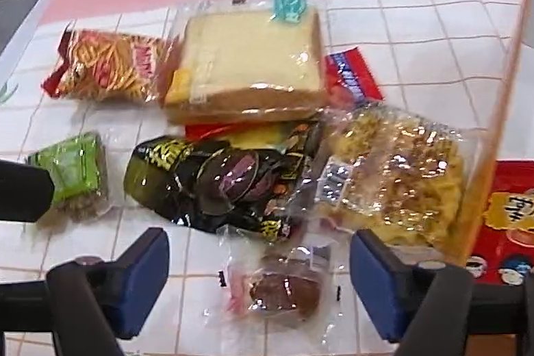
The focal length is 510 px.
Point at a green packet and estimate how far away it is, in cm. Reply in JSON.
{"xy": [72, 163], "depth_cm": 30.8}
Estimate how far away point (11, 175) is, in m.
0.139
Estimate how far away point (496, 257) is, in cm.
23.8
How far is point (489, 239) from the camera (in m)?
0.246
